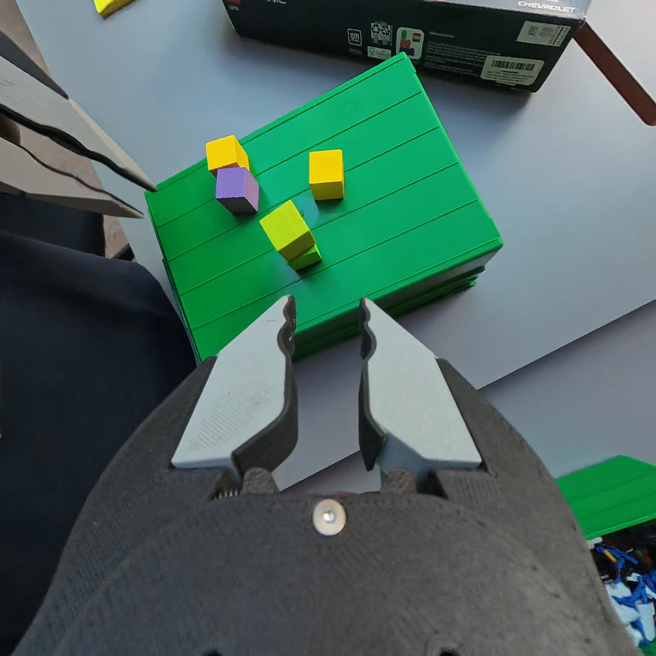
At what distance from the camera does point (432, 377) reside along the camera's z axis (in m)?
0.086

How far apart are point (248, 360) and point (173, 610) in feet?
0.200

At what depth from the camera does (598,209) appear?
291 millimetres

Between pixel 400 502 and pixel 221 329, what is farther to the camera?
pixel 221 329

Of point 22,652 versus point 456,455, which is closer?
point 22,652

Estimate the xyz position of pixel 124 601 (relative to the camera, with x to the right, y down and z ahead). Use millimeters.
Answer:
(-30, 40, 40)

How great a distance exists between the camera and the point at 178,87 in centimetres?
38.5

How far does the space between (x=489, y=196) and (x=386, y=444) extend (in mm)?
343

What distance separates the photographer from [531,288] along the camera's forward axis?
0.296 m

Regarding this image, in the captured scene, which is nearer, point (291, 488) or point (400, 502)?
point (400, 502)

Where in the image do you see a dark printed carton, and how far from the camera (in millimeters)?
[408,35], 293 millimeters

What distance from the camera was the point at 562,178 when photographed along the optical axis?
0.299 meters

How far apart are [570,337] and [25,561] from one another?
48.9 centimetres

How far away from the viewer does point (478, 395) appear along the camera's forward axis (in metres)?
0.081

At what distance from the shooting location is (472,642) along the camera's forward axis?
0.037 meters

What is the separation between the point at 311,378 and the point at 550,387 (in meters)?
0.293

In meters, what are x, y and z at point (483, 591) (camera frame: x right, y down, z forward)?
(0.024, 0.040, 0.041)

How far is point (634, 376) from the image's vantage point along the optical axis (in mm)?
324
